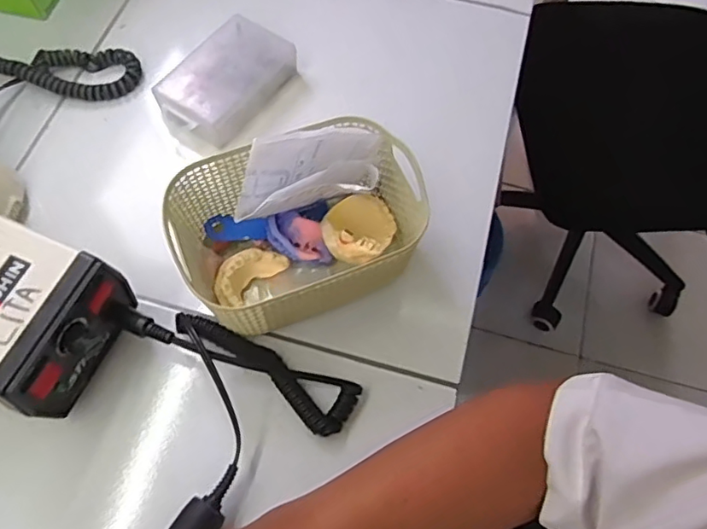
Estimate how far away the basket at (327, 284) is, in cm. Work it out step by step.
Edges: (174, 264), (424, 181)
True size ≈ 18.9 cm
Size in pixels = √((424 − 174)² + (264 − 181)²) = 263 px
Focal length ≈ 560 px
Distance = focal length × true size ÷ size in pixels = 560 × 18.9 ÷ 263 = 40.2 cm
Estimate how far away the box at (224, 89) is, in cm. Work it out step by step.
Edges: (175, 136), (282, 37)
True size ≈ 13.2 cm
Size in pixels = √((282 − 175)² + (136 − 37)²) = 146 px
Distance = focal length × true size ÷ size in pixels = 560 × 13.2 ÷ 146 = 50.6 cm
